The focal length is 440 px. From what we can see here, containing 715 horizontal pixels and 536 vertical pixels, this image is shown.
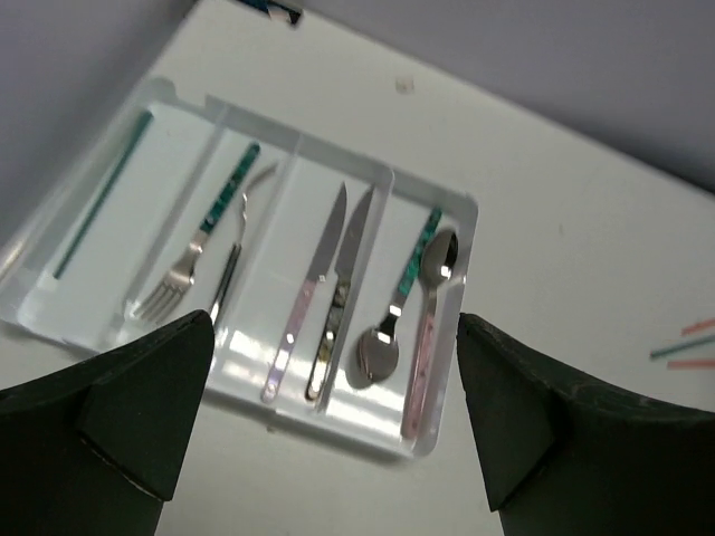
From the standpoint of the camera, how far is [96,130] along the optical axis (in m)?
0.436

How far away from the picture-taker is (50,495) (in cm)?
7.1

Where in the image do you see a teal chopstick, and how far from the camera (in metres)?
(99,195), 0.400 metres

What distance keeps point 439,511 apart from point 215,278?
286 millimetres

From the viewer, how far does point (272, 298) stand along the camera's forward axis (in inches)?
16.03

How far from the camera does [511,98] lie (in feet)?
1.948

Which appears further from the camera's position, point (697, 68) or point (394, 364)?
point (697, 68)

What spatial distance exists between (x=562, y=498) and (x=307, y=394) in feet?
1.055

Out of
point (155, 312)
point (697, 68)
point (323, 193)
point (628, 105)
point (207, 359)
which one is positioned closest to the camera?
point (207, 359)

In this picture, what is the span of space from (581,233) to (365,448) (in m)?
0.374

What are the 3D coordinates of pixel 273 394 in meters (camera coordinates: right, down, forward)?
(-0.065, 0.104, 0.373)

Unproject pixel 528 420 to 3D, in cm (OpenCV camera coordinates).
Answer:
(3.6, 3.0, 8.7)

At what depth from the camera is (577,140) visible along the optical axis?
60.1 cm

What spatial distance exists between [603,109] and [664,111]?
69 mm

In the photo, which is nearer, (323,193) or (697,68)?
(323,193)

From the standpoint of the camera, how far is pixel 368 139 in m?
0.509

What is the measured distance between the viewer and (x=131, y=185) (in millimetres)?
412

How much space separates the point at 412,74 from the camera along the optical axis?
0.566 meters
